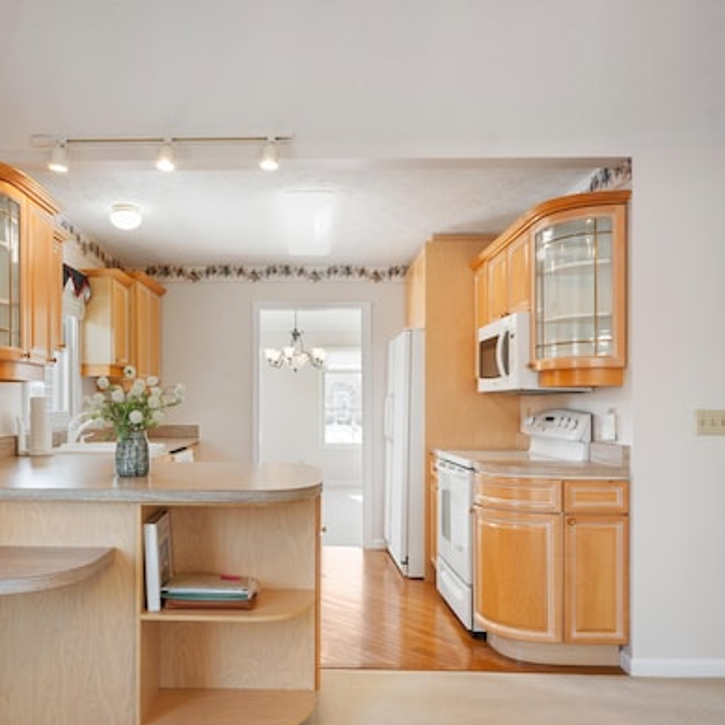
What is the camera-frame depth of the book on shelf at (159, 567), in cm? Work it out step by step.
Edges: (156, 511), (158, 612)
Real size across the view ≈ 33.2 cm
Apparent size = √((158 − 156)² + (612 − 511)²) = 101 px
Focal length ≈ 580 px
Depth = focal length × real size ÷ apparent size = 580 × 33.2 ÷ 101 = 190.7 cm
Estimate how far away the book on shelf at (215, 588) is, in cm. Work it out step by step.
Edges: (160, 591), (257, 591)
Real size across the view ≈ 32.3 cm
Apparent size = 257 − 160 = 97 px
Depth = focal length × real size ÷ apparent size = 580 × 32.3 ÷ 97 = 193.1 cm
